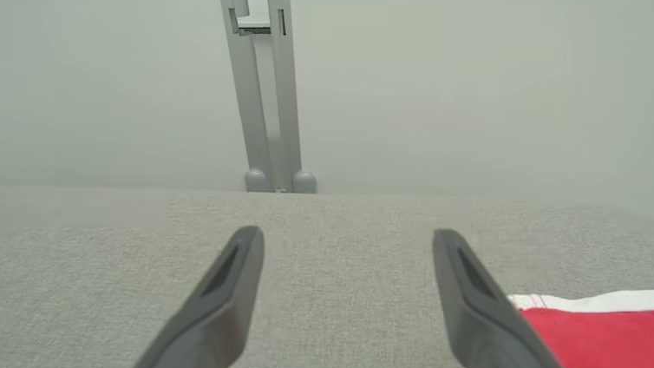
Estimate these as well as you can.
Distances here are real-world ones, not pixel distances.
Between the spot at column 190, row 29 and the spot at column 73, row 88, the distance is 24 centimeters.
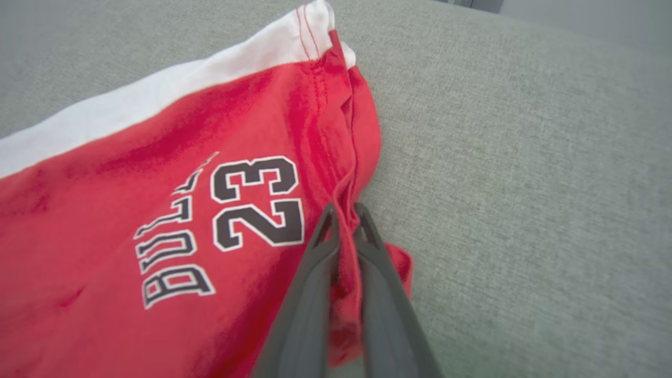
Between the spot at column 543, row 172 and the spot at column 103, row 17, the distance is 33 centimeters.
